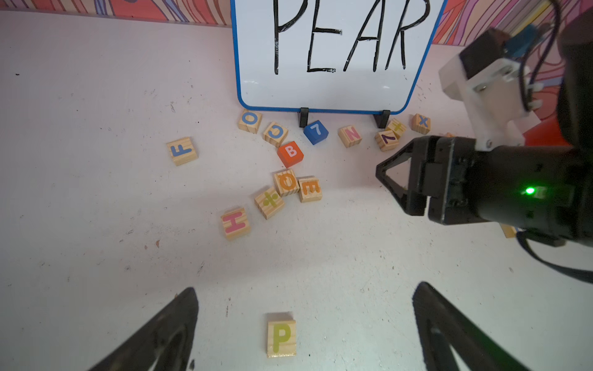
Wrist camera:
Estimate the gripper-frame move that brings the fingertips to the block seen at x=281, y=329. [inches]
Left by 0.6 inches, down by 5.4 inches and forward by 2.6 inches.
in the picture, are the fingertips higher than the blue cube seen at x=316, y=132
No.
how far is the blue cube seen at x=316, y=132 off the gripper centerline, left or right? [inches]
Right by 1.2 inches.
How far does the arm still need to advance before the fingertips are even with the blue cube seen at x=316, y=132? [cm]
27.2 centimetres.
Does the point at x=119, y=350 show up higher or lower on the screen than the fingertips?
Lower.
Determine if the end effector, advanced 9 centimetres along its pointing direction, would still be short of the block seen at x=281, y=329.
No.
